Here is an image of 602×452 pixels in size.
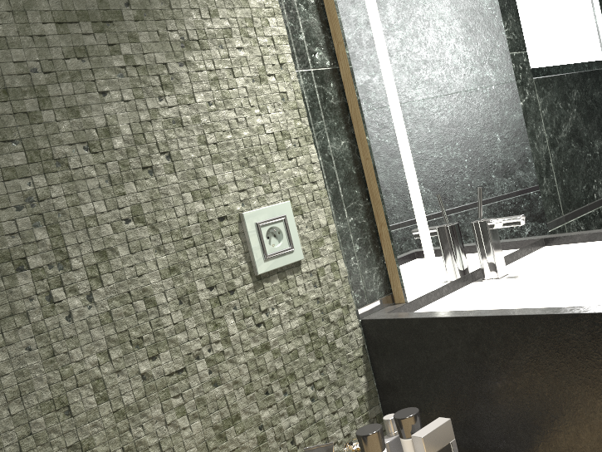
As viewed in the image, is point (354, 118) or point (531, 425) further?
point (354, 118)

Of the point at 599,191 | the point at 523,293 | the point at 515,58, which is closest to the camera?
the point at 523,293

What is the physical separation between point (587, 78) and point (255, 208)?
1569mm

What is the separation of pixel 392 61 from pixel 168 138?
0.62m

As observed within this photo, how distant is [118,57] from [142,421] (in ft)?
2.10

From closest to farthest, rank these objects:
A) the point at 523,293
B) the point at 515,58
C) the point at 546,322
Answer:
1. the point at 546,322
2. the point at 523,293
3. the point at 515,58

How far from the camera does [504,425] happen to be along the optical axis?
1428 millimetres

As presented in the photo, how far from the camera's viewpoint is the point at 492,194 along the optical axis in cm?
198

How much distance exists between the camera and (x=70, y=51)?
1.33 m

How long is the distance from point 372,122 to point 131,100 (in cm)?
56

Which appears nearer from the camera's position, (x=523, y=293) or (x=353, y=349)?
(x=353, y=349)

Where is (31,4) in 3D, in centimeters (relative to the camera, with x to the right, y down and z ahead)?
(-43, -37, 130)

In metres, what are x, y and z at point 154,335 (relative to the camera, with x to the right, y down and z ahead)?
(-0.25, 0.19, 1.37)

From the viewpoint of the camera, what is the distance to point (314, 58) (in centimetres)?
167

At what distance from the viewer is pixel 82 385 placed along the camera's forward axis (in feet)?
4.23

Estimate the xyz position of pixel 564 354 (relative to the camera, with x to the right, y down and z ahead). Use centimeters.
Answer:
(48, 24, 128)

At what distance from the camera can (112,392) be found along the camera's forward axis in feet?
4.32

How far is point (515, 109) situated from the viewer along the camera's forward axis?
209cm

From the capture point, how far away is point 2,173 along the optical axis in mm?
1244

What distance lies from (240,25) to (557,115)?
126cm

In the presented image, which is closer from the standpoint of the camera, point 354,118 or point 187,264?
point 187,264

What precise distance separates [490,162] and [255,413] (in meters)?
0.96

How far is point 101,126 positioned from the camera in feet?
4.43
